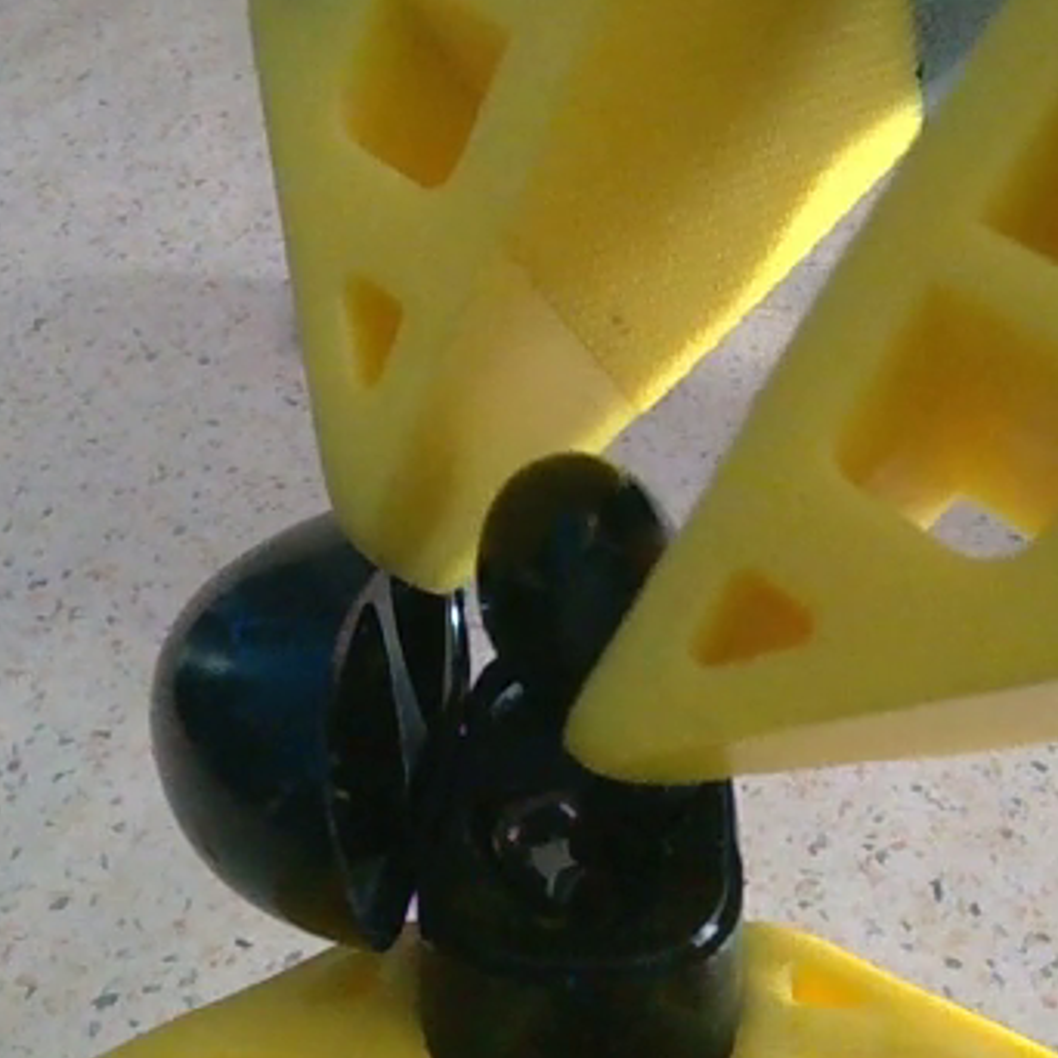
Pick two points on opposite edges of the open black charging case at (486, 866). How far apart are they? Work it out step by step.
Actual span ≈ 2.7 cm
Endpoints: (283, 918), (733, 803)
Span in the image = √((733 − 283)² + (918 − 803)²) = 464 px
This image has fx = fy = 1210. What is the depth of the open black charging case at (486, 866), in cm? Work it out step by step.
Depth = focal length × actual span / span in the image = 1210 × 2.7 / 464 = 7.0 cm
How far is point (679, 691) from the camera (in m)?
0.06
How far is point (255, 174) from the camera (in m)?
0.47
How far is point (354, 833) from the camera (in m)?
0.07
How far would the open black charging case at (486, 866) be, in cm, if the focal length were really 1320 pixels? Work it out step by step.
Depth = focal length × actual span / span in the image = 1320 × 2.7 / 464 = 7.7 cm
